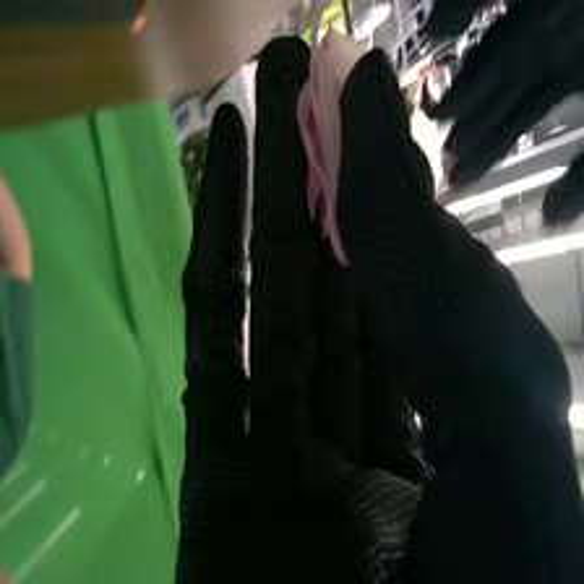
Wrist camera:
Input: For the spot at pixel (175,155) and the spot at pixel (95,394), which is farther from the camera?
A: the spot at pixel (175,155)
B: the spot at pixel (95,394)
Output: A
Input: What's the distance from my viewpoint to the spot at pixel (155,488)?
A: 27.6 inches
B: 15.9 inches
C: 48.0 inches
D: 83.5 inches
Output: C
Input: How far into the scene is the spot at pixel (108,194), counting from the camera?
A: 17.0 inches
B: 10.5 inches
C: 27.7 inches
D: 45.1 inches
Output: D
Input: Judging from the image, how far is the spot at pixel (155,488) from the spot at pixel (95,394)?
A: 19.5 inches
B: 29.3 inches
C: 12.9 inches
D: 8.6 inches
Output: C
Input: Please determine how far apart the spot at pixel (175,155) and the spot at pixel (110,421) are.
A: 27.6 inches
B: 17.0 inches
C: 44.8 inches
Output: A
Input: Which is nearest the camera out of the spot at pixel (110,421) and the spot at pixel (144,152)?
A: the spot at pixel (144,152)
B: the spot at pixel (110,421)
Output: B
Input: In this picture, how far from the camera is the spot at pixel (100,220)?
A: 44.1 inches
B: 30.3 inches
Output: A
